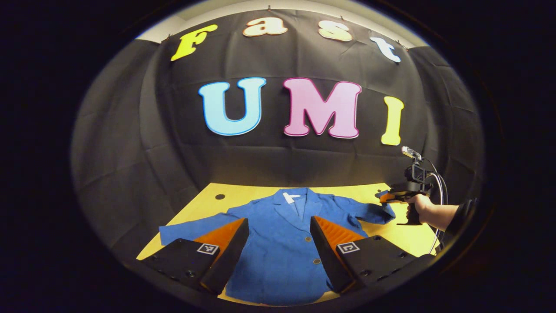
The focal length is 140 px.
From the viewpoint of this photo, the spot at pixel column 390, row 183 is 66.1 cm away.
